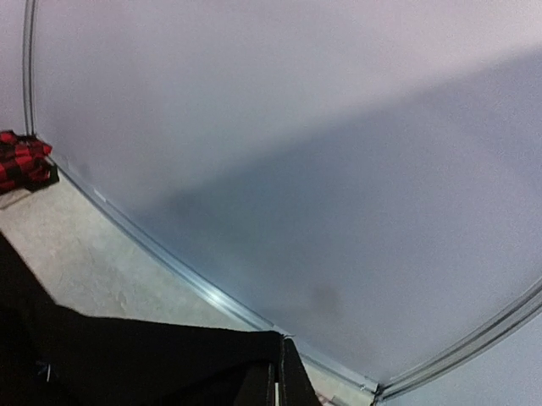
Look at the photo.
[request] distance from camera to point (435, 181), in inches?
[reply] ~11.7 in
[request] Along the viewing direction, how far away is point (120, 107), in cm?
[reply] ~45.9 cm
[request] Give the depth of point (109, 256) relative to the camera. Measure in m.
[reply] ~0.509 m
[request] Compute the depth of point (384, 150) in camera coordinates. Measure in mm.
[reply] ~310 mm
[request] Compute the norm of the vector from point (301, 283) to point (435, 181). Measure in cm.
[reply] ~26.7 cm
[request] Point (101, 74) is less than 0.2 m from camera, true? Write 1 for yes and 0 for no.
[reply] 0
